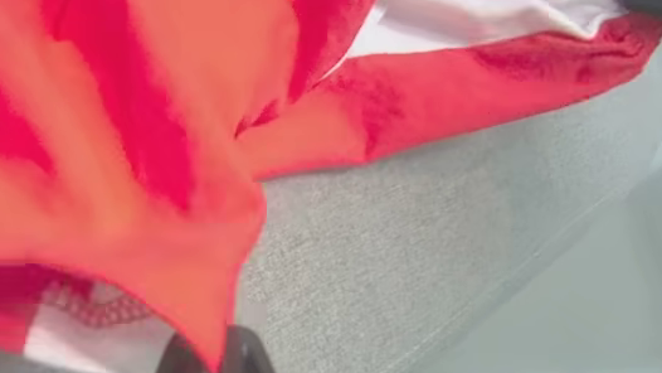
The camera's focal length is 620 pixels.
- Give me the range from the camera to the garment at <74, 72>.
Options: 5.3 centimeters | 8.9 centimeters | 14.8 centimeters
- 14.8 centimeters
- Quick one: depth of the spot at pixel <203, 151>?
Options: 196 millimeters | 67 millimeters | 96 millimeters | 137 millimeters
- 137 millimeters
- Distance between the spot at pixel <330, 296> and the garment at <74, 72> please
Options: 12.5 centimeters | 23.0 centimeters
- 12.5 centimeters
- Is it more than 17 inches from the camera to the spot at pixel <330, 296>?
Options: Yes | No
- No
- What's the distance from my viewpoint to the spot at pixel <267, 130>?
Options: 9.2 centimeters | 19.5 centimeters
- 19.5 centimeters
